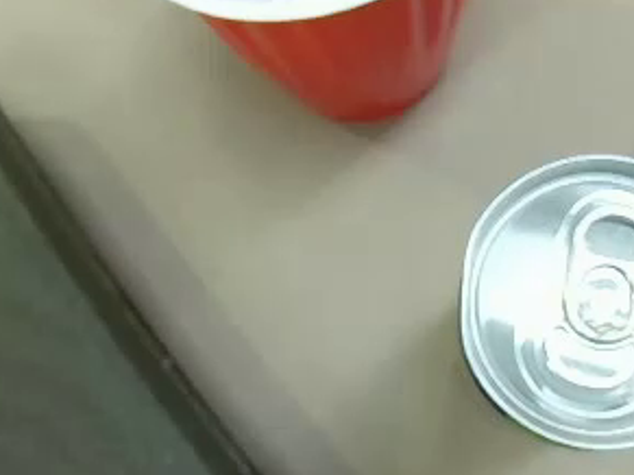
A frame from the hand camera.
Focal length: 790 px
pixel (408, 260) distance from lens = 0.252 m
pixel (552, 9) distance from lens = 0.271 m
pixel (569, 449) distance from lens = 0.231 m
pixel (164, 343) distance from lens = 0.238 m
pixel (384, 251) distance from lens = 0.253 m
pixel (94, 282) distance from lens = 0.242 m
